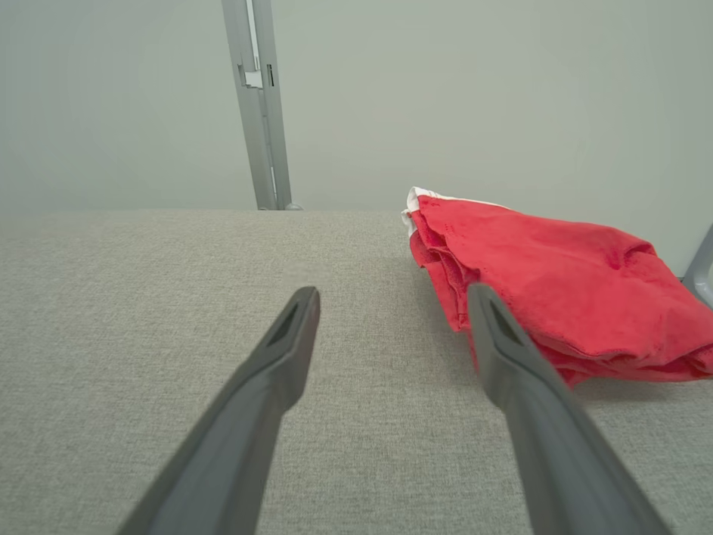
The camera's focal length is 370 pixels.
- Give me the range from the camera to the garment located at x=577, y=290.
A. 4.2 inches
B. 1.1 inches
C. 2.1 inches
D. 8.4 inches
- D
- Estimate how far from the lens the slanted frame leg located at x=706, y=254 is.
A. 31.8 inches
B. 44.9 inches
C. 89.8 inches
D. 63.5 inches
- A
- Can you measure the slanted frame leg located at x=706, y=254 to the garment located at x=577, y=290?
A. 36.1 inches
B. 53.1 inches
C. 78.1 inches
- A
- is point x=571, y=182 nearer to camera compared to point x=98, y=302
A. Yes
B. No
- B
